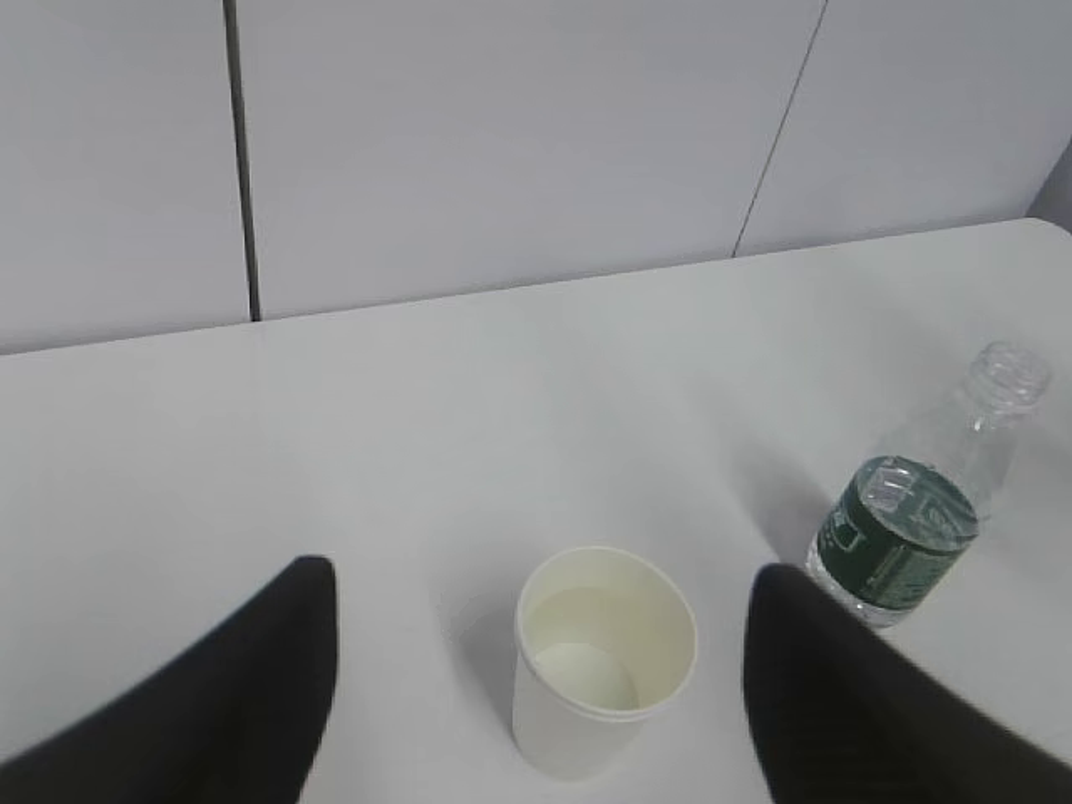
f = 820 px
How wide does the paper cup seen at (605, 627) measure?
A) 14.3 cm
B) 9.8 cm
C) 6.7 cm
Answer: C)
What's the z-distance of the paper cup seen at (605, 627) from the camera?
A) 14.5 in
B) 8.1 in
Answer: A)
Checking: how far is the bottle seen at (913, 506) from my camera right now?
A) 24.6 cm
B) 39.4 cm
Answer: B)
